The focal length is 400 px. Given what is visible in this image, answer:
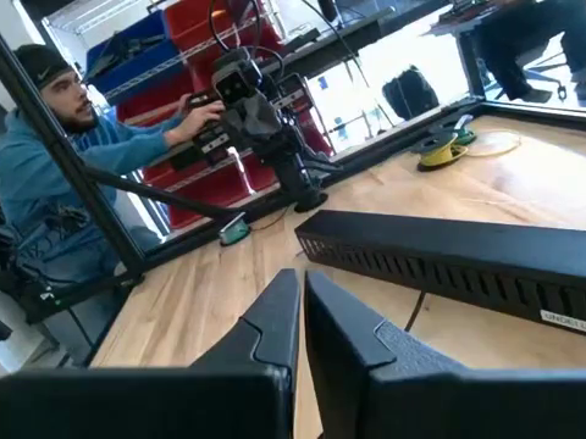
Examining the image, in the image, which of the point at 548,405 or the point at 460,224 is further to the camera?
the point at 460,224

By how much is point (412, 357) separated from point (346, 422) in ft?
0.059

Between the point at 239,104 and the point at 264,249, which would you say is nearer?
the point at 239,104

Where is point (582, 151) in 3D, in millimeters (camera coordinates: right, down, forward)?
(341, -80, 487)

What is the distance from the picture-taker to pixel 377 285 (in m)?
0.418

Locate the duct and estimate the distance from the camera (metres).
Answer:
(485, 268), 0.303 metres

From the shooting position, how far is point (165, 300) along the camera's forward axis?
0.616 metres

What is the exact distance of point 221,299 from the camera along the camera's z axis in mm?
539

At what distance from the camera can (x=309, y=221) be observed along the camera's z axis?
530mm

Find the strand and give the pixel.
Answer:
(415, 314)

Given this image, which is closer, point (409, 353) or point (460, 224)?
point (409, 353)

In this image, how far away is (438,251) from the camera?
33.6cm

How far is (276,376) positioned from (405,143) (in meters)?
0.779

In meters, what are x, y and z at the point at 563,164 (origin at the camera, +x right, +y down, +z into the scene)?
(0.314, -0.065, 0.480)

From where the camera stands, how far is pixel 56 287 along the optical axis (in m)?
0.819

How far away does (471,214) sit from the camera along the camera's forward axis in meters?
0.471

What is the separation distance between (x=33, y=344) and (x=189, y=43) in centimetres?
260.8

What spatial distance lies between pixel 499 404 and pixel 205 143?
596mm

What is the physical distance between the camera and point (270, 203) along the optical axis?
77.9cm
